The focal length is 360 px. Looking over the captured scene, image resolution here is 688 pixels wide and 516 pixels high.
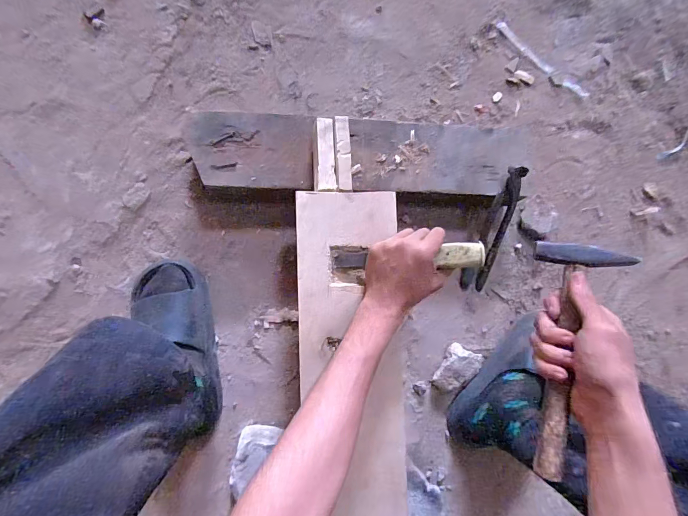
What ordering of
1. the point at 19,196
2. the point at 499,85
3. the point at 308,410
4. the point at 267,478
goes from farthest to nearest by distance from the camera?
1. the point at 499,85
2. the point at 19,196
3. the point at 308,410
4. the point at 267,478

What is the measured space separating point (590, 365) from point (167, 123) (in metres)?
0.629

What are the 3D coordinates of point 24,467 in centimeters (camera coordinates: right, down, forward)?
(-22.2, 14.5, 24.7)

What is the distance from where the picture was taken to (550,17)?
67.7 cm

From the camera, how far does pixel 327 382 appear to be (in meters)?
0.355

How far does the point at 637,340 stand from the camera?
65.1 cm

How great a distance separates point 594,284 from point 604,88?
38.5cm

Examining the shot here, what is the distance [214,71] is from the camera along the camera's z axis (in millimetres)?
586

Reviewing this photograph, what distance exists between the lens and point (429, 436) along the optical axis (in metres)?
0.598

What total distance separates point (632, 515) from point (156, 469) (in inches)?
15.63

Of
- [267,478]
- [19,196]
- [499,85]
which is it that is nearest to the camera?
[267,478]

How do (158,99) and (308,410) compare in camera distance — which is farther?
(158,99)

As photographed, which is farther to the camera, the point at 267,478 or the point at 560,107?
the point at 560,107

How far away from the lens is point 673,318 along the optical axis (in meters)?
0.663

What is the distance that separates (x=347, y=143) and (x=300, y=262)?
17.2 cm

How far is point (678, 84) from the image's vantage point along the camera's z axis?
28.30 inches

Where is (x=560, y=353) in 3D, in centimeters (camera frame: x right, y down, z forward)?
(20.4, 9.0, 33.6)

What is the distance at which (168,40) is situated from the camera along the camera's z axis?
57.5 centimetres

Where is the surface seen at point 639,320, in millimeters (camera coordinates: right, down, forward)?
(542, 115, 655)

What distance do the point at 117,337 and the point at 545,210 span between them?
2.181 ft

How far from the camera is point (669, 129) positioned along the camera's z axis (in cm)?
71.0

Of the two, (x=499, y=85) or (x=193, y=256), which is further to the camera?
(x=499, y=85)
